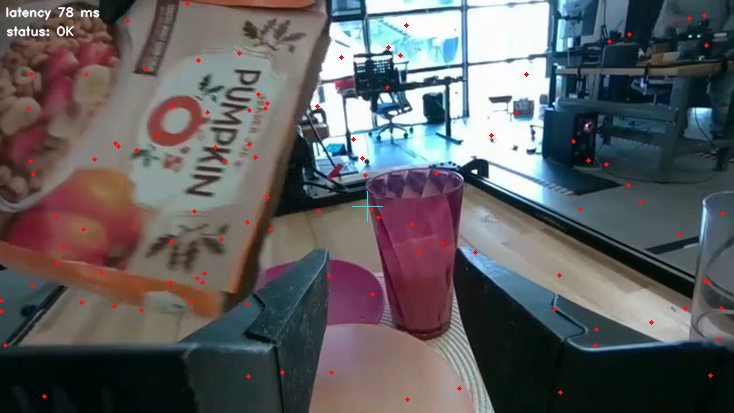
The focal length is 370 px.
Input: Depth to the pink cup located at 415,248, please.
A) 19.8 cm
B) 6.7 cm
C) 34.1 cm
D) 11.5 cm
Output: C) 34.1 cm
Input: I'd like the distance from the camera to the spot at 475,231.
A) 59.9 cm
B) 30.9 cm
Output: A) 59.9 cm
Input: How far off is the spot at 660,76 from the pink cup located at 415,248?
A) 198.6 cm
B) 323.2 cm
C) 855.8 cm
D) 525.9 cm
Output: B) 323.2 cm
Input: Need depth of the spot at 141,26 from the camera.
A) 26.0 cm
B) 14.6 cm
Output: A) 26.0 cm
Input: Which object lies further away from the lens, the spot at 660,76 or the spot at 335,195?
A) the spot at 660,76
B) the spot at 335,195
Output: A) the spot at 660,76
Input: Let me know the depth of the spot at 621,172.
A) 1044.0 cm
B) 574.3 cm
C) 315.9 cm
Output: C) 315.9 cm
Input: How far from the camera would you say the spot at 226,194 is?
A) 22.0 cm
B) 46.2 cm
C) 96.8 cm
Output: A) 22.0 cm
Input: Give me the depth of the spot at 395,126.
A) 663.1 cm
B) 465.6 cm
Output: B) 465.6 cm
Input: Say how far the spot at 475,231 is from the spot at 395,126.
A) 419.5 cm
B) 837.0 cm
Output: A) 419.5 cm
